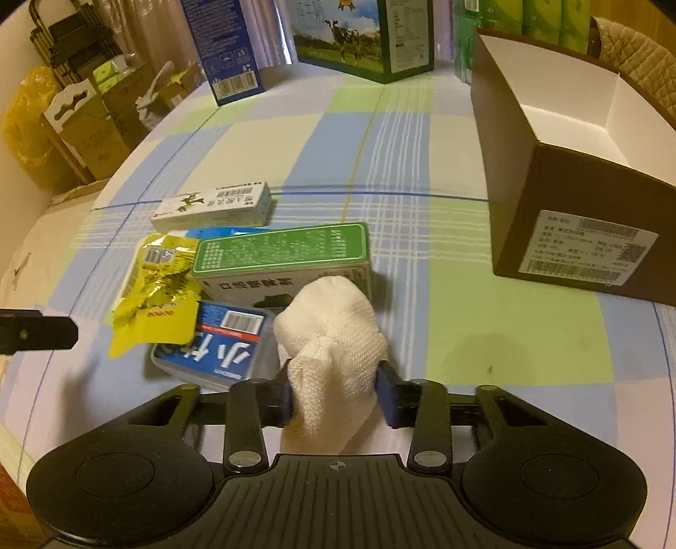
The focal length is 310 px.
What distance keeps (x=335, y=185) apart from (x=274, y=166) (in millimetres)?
82

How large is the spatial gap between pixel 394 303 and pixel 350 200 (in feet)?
0.366

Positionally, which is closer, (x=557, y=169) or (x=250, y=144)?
(x=557, y=169)

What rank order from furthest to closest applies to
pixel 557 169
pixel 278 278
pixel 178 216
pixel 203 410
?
pixel 178 216, pixel 278 278, pixel 557 169, pixel 203 410

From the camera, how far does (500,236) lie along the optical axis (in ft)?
0.641

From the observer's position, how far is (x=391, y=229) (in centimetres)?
24.8

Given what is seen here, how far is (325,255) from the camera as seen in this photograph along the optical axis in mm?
173

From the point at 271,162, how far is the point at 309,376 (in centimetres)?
28.3

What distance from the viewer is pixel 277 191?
296 mm

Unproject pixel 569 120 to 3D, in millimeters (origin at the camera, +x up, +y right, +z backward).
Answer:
(252, 343, -320)

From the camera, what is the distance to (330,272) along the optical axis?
17.5 centimetres

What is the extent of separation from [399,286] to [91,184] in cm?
127.9

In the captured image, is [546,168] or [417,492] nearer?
[417,492]

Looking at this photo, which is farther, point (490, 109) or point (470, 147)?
point (470, 147)

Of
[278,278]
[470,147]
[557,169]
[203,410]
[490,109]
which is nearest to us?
[203,410]

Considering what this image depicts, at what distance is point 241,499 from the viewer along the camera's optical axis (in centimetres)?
4.5

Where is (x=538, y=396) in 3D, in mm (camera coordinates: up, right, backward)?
(-66, 126, -160)

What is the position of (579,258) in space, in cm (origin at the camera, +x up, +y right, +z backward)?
(2.2, 16.3, -16.6)

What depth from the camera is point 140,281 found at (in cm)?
20.6

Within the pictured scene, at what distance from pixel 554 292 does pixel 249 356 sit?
0.214m

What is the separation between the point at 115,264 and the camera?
11.13 inches

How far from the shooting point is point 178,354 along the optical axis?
0.572 feet

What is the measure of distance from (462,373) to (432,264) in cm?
8.4
